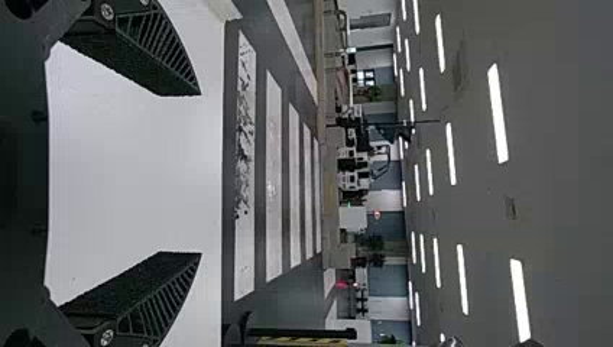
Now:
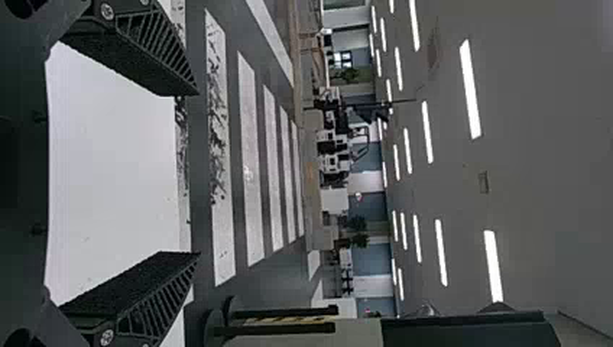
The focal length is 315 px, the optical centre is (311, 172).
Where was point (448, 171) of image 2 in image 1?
[472, 194]
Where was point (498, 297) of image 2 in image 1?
[524, 330]
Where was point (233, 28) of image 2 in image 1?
[263, 47]
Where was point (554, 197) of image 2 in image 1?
[589, 229]
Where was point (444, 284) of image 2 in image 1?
[465, 312]
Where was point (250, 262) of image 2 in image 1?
[269, 278]
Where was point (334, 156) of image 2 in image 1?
[354, 174]
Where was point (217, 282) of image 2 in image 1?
[236, 297]
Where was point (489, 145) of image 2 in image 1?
[517, 169]
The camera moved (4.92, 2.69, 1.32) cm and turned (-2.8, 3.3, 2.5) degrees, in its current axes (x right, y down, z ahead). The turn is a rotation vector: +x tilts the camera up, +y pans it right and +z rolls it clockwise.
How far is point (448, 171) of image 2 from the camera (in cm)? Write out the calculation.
In image 1: (472, 194)
Lens distortion: small
Corrected for the turn = (472, 194) rotated by (2.8, -3.3, -2.5) degrees = (450, 172)
Disparity in x = 450 − 448 = 2 px, too small to triangulate
Depth ≈ 528.1 cm
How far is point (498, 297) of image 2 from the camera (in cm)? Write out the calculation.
In image 1: (524, 330)
Lens distortion: small
Corrected for the turn = (524, 330) rotated by (2.8, -3.3, -2.5) degrees = (500, 298)
Disparity in x = 500 − 498 = 2 px, too small to triangulate
Depth ≈ 370.0 cm
